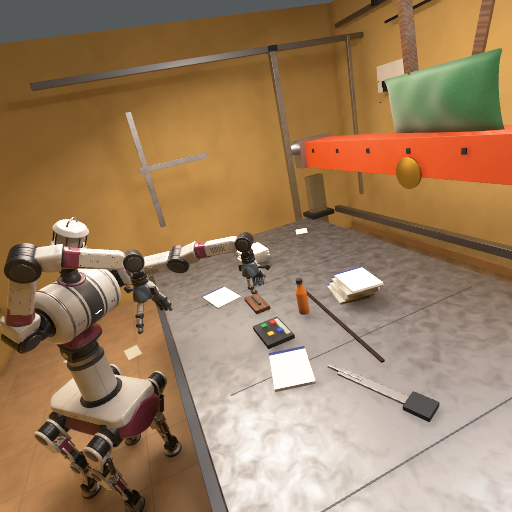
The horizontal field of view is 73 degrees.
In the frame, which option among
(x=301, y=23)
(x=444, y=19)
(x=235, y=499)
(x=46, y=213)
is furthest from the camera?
(x=301, y=23)

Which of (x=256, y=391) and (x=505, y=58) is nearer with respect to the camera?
(x=256, y=391)

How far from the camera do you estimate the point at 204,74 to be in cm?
360.6

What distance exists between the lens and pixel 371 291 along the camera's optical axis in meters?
1.623

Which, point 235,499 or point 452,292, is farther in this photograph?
point 452,292

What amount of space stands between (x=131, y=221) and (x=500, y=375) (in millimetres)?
3466

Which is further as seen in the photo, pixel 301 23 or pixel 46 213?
pixel 301 23

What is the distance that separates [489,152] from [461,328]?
72.9 cm

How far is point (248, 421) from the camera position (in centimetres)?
114.2

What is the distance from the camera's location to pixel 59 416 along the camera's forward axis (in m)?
1.662

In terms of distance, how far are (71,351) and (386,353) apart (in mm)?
1291

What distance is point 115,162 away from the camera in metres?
3.526

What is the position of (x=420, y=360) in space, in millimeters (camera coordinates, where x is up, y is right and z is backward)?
(-374, 589, -1238)

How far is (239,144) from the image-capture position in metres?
3.939

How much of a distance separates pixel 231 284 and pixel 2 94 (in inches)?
109.41

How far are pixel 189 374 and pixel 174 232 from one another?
2.706 meters

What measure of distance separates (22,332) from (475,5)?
3.436 meters

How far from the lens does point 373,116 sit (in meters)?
3.808

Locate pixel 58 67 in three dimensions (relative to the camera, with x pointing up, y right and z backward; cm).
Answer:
(171.3, -179.5, -314.5)

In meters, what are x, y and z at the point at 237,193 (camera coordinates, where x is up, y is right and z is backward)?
(0.738, -0.219, -4.088)

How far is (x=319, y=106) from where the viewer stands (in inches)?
164.07

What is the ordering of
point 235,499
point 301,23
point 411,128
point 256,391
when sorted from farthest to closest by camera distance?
point 301,23 → point 411,128 → point 256,391 → point 235,499

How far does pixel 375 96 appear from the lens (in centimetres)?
368.8
